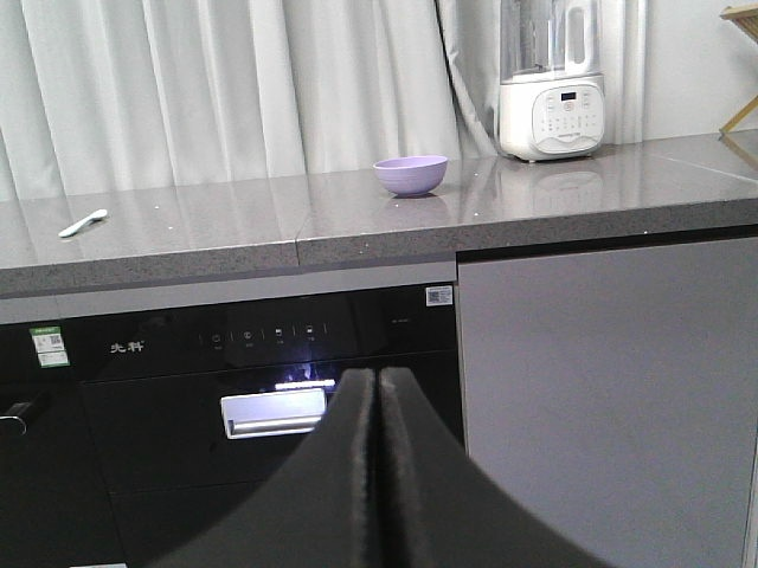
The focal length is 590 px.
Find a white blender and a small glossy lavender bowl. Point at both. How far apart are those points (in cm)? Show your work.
White blender: pixel (551, 77), depth: about 122.2 cm
Small glossy lavender bowl: pixel (409, 176), depth: about 101.6 cm
Offset in the image plane: about 38.0 cm
Depth offset = 122.2 - 101.6 = 20.6 cm
Straight-line distance = sqrt(offset in the image plane^2 + depth offset^2) = sqrt(38.0^2 + 20.6^2) = 43.2 cm
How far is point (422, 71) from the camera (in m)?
1.40
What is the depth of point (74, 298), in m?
0.88
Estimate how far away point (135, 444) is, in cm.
96.5
